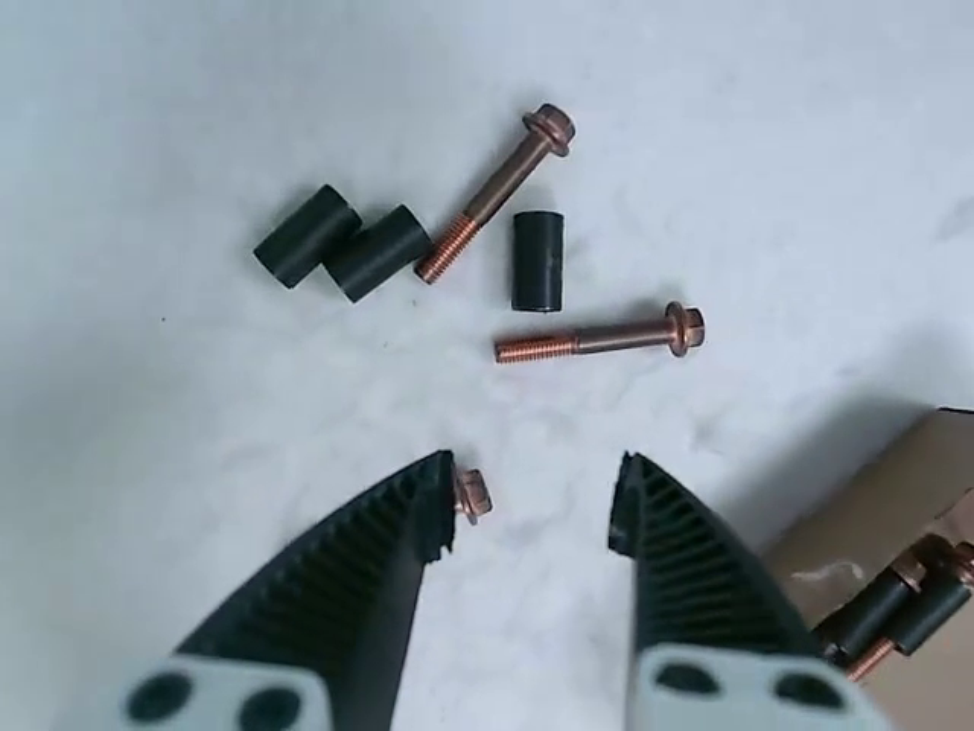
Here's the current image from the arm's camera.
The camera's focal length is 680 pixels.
the bolts at (490, 194) distance from viewpoint:
23.2 centimeters.
true length of the sleeves at (539, 262):
3.4 centimeters.
camera-to-sleeves at (539, 262) distance:
23.0 centimeters.
object width the sleeves at (539, 262):
1.7 centimeters.
